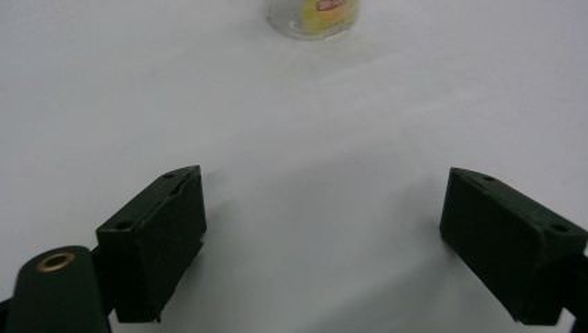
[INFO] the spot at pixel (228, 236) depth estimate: 10 cm
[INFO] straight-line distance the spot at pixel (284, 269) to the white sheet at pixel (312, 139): 5 cm
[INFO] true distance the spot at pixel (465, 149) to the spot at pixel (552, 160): 3 cm
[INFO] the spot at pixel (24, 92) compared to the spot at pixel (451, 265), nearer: the spot at pixel (451, 265)
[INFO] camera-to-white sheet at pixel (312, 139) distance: 12 cm
